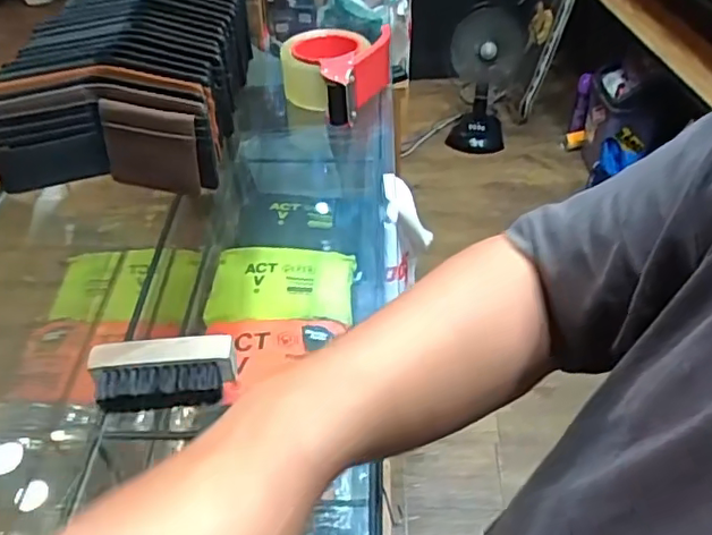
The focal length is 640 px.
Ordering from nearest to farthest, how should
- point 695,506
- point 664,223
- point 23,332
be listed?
1. point 695,506
2. point 664,223
3. point 23,332

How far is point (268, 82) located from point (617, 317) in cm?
134.3

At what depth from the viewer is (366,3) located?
1650mm

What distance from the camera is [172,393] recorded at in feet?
1.39

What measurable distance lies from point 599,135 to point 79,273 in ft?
6.92

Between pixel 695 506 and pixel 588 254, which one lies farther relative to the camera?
pixel 588 254

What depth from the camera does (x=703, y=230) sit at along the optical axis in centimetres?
31.3

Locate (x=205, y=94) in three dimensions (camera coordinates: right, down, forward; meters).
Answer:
(-0.141, -0.162, 0.597)

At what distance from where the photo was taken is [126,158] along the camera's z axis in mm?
593

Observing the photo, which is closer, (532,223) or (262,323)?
(532,223)

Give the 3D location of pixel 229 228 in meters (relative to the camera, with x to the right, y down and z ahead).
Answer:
(-0.317, -0.098, 1.594)

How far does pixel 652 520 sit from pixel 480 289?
0.516ft

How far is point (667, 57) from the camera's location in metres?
2.33

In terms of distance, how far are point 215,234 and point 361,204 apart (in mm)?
371

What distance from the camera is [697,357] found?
0.30 metres

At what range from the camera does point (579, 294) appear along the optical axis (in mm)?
378

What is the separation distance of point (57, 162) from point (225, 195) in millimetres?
910

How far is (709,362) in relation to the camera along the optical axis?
0.948ft

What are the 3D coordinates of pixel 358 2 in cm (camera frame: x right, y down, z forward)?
(0.7, -68.2, 163.8)

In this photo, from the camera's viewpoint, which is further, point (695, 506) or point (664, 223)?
point (664, 223)

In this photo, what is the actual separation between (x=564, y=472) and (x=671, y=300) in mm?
136

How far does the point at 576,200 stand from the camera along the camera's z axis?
414 millimetres

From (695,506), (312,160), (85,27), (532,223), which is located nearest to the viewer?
(695,506)
